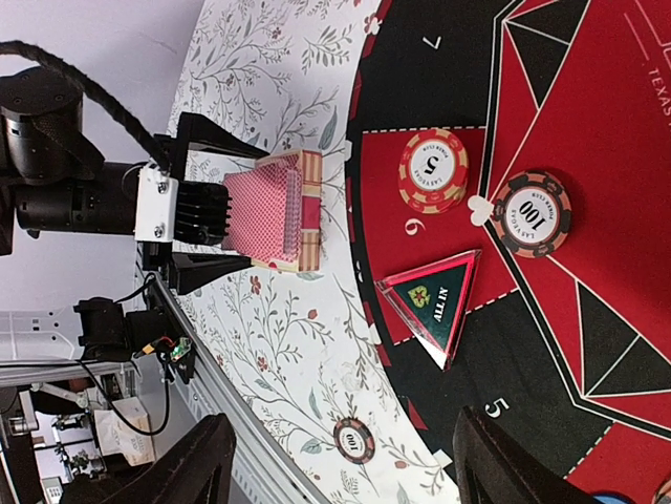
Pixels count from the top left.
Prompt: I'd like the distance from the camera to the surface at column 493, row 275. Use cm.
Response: The estimated depth of the surface at column 493, row 275 from the camera is 17.5 cm.

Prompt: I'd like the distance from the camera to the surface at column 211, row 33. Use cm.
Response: The estimated depth of the surface at column 211, row 33 from the camera is 41.8 cm.

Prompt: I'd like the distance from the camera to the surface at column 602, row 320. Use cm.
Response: The estimated depth of the surface at column 602, row 320 from the camera is 13.4 cm.

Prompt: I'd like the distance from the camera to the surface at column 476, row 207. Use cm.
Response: The estimated depth of the surface at column 476, row 207 from the camera is 18.1 cm.

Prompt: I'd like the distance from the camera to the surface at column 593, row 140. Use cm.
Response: The estimated depth of the surface at column 593, row 140 from the camera is 13.4 cm.

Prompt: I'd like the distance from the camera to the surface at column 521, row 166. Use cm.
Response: The estimated depth of the surface at column 521, row 166 from the camera is 16.2 cm.

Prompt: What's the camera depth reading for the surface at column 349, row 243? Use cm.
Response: The depth at the surface at column 349, row 243 is 24.9 cm.

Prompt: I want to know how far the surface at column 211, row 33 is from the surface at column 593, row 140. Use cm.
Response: Measured in 3D, the distance from the surface at column 211, row 33 to the surface at column 593, row 140 is 48.3 cm.

